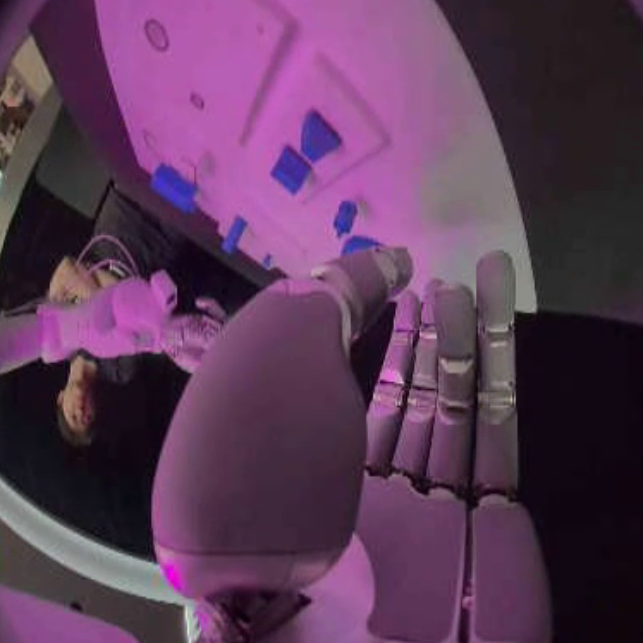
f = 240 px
(1) So how far away from us is point [444, 183] in this picture?
a: 3.2cm b: 21.2cm c: 11.3cm d: 6.0cm
Solution: c: 11.3cm
(2) How far into the scene is point [487, 186], counting from the camera?
a: 9.8cm b: 21.2cm
Solution: a: 9.8cm
(3) Not the pixel distance, the real one: how far is point [260, 220] from point [487, 186]?
a: 23.7cm b: 13.5cm
Solution: a: 23.7cm
(4) So how far is point [212, 119] from point [284, 215]?
a: 72.3cm b: 20.3cm c: 38.3cm d: 10.7cm
Solution: d: 10.7cm
(5) Next: point [236, 195] or point [509, 227], which is closer to the camera?
a: point [236, 195] b: point [509, 227]
Solution: b: point [509, 227]
